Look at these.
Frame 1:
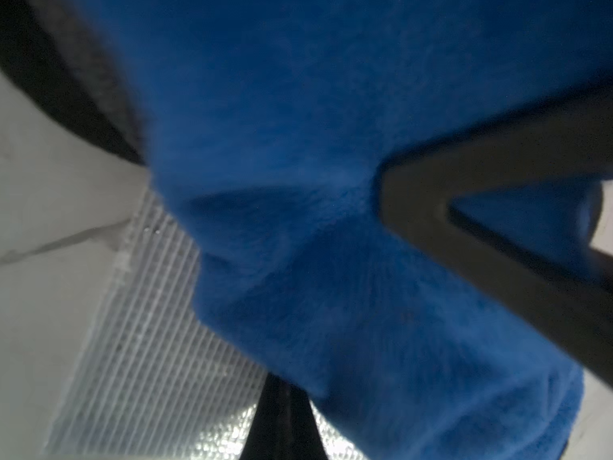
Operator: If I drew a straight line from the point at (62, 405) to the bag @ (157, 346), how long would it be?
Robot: 0.028 m.
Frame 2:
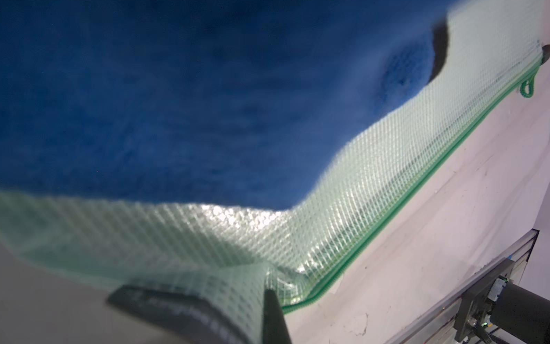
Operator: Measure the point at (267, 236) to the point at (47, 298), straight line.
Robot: 0.067 m.
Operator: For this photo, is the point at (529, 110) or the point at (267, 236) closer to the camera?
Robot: The point at (267, 236).
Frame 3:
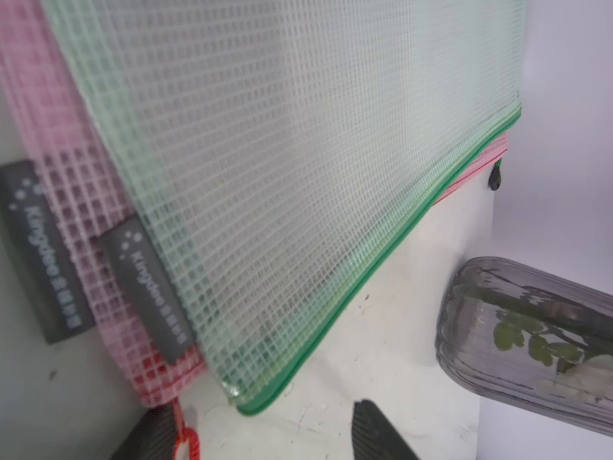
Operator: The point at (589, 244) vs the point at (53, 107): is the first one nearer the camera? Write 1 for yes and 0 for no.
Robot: 0
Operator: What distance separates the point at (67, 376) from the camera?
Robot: 0.071 m.
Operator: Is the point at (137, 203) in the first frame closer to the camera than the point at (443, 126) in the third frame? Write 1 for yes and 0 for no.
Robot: 1
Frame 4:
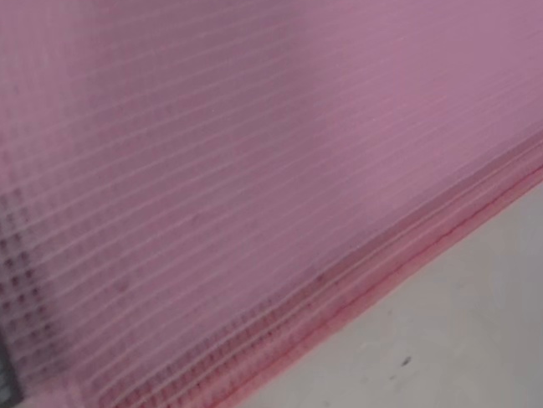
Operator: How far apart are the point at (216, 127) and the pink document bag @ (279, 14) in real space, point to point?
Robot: 0.028 m.
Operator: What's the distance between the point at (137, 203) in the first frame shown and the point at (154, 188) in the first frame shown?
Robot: 0.008 m.
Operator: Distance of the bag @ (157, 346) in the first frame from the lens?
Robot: 0.076 m.
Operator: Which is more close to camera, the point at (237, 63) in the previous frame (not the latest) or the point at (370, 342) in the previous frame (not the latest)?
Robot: The point at (237, 63) in the previous frame (not the latest).
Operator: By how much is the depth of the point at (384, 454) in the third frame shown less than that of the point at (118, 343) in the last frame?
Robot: 0.035 m.
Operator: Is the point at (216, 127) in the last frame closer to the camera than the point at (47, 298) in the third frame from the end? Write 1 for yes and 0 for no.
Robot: 0
